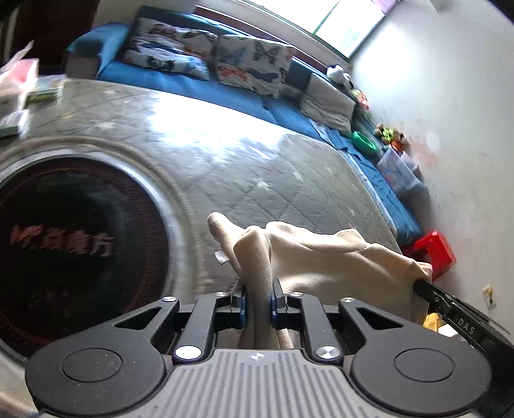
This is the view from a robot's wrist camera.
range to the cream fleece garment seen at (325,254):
0.2 m
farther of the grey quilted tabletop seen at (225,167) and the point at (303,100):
the point at (303,100)
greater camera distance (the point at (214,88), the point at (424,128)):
the point at (424,128)
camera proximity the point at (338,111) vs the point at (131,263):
the point at (131,263)
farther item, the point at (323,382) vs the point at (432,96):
the point at (432,96)
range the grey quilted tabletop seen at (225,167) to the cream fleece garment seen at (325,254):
0.2 m
